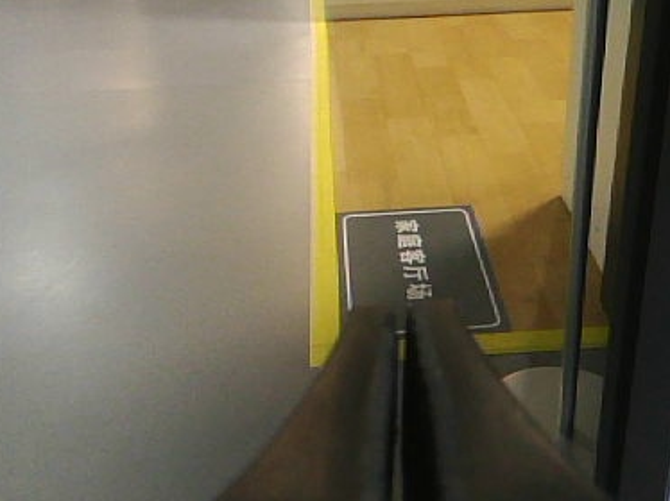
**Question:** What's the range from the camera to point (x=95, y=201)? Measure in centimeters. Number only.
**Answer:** 210.1

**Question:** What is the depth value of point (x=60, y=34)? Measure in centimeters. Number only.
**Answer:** 311.9

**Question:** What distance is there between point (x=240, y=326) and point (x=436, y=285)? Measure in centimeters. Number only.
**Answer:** 38.2

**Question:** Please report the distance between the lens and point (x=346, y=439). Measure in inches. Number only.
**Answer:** 3.4

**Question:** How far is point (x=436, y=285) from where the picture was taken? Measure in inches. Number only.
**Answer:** 68.4

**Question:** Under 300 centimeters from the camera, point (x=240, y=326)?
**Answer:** Yes

